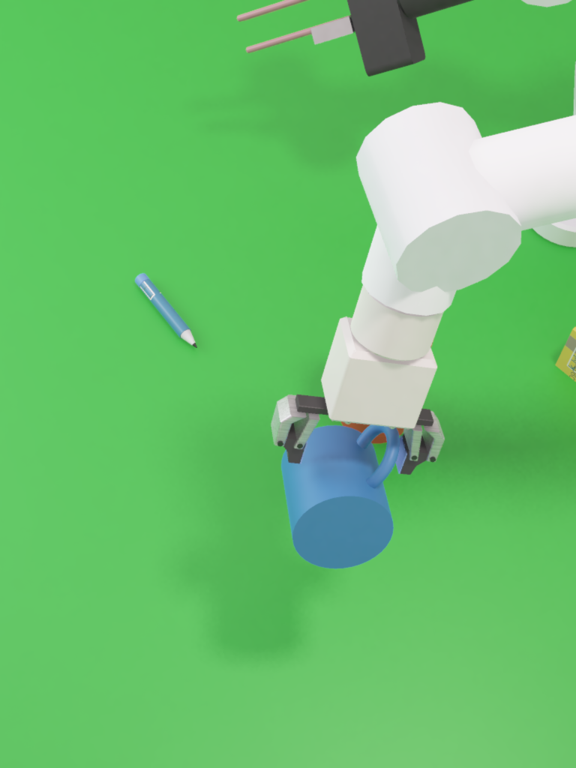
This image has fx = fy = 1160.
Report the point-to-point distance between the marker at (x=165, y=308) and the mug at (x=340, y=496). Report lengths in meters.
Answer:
That's roughly 0.47 m.
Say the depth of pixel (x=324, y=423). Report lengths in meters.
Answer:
Maybe 1.22 m.
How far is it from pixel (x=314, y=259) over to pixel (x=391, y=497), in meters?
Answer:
Somewhere around 0.31 m.
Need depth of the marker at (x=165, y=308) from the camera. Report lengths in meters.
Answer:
Close to 1.26 m.
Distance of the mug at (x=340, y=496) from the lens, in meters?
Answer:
Close to 0.86 m.
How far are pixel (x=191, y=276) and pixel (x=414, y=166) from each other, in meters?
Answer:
Around 0.61 m, point to point.
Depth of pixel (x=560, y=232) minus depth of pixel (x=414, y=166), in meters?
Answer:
Close to 0.61 m.
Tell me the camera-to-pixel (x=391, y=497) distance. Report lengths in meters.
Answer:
I'd say 1.18 m.
